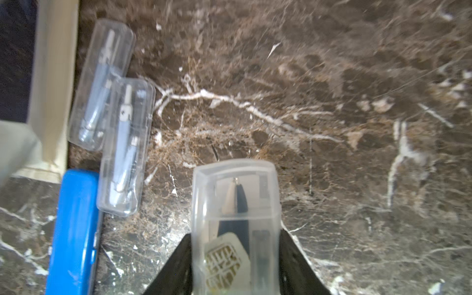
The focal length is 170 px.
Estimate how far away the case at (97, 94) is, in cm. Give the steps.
Real size ≈ 14.3 cm
Edge pixels: (82, 147), (118, 22)
Size in the image = √((118 - 82)² + (147 - 22)²) = 130 px
Depth = focal length · real size / size in the image = 170 · 14.3 / 130 = 18.7 cm
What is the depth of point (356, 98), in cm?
15.0
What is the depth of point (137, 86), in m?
0.187
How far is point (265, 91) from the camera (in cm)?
16.6
